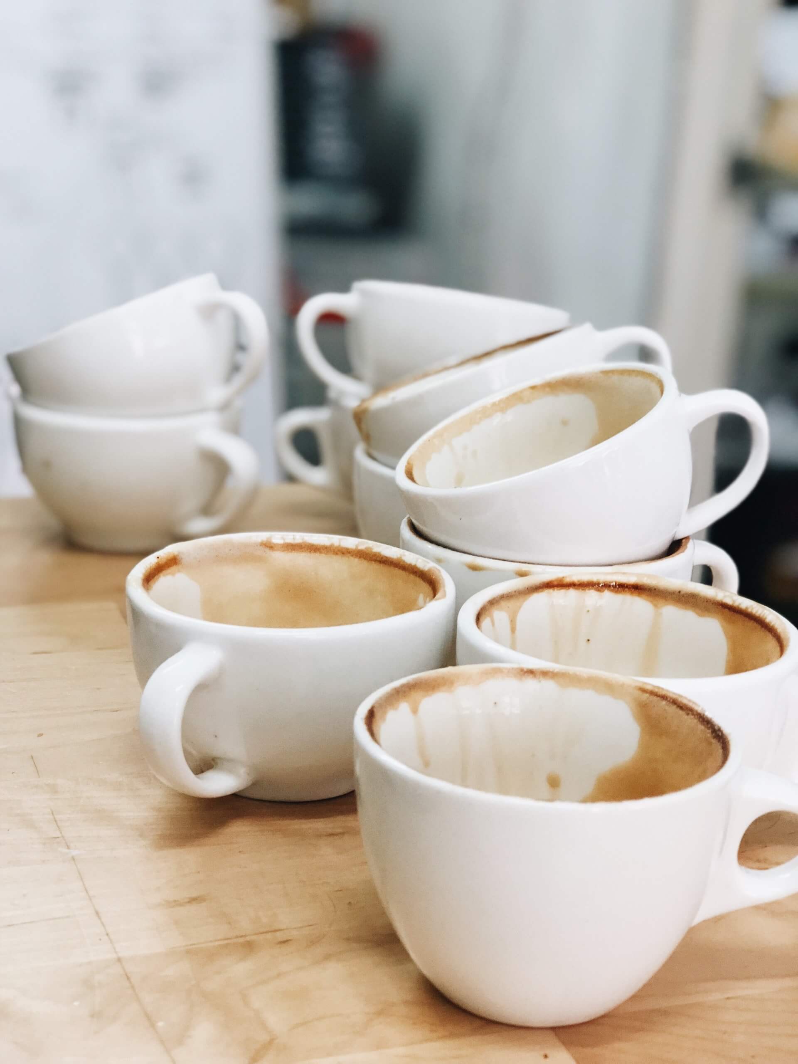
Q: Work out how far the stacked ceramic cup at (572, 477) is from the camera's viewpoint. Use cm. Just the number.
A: 58.6
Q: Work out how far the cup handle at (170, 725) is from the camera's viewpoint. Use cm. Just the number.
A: 51.7
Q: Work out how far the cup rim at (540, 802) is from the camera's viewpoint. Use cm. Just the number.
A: 43.1
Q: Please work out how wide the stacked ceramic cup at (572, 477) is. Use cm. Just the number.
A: 8.0
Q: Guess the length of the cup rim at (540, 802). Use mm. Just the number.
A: 95
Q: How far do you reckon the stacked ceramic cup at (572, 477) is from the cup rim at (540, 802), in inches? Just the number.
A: 7.0
